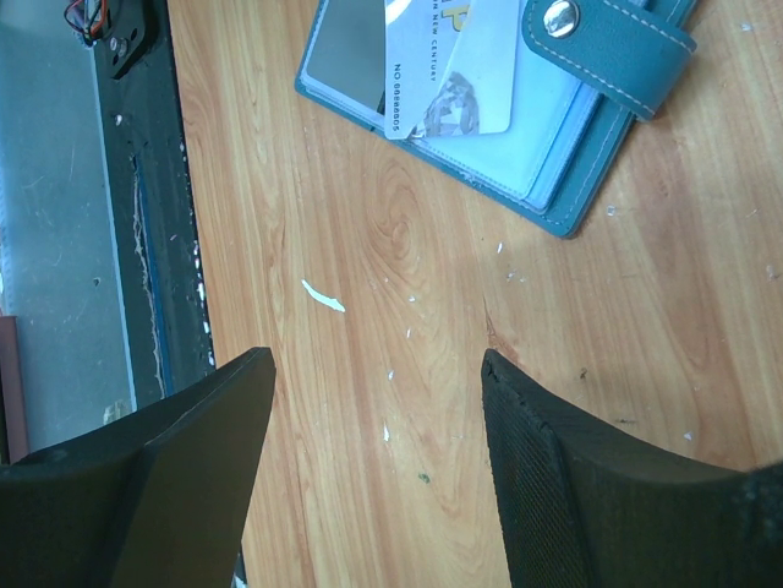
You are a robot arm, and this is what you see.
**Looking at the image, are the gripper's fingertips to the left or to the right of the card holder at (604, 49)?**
left

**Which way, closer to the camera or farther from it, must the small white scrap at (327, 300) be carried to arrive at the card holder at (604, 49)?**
closer

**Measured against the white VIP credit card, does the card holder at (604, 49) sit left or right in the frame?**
right

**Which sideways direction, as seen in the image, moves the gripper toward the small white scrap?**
left

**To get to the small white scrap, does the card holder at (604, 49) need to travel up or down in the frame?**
down

